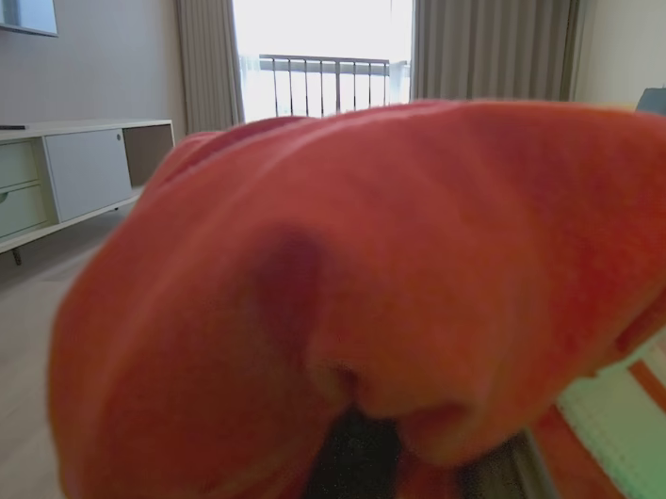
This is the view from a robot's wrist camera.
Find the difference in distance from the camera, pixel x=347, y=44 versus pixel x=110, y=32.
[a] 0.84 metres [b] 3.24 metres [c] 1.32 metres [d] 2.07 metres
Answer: a
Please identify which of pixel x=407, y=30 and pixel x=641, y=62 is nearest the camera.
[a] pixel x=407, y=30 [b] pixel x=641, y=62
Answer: b
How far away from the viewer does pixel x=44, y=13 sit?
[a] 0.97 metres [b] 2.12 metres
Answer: b
